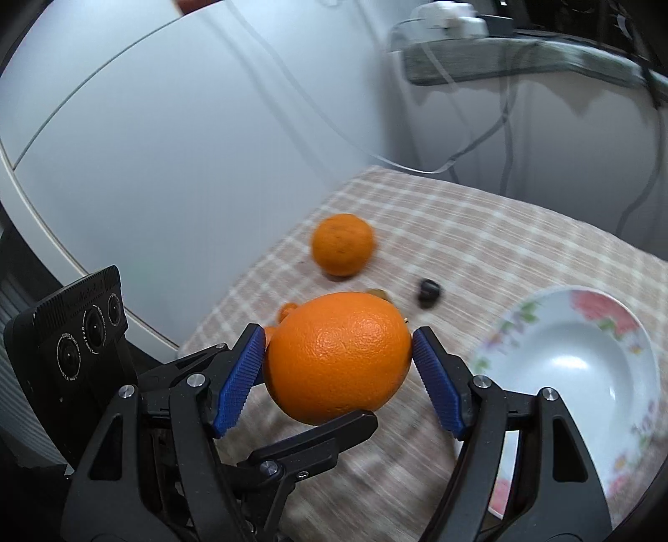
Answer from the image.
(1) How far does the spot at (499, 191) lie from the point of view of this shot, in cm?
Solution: I'd estimate 42.7 cm.
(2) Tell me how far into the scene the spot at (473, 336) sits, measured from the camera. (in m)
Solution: 0.188 m.
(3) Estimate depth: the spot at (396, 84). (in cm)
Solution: 41.4 cm from the camera.
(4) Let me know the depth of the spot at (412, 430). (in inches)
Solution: It's 6.1 in away.
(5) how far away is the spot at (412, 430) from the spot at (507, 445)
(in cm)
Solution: About 7.4 cm, straight-line.
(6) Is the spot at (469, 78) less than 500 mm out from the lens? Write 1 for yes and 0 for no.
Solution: 1
